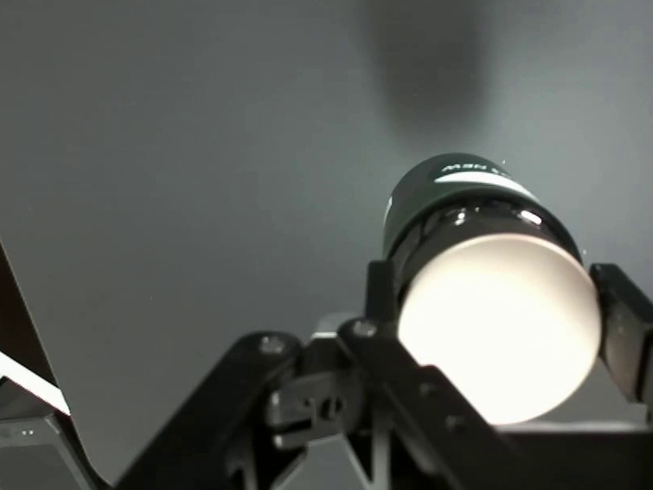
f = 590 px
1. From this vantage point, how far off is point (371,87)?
14 in
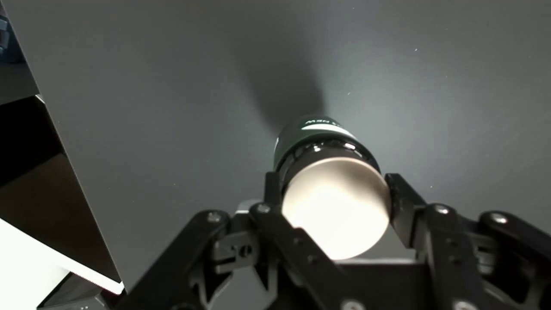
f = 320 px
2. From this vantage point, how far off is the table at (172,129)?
13 in
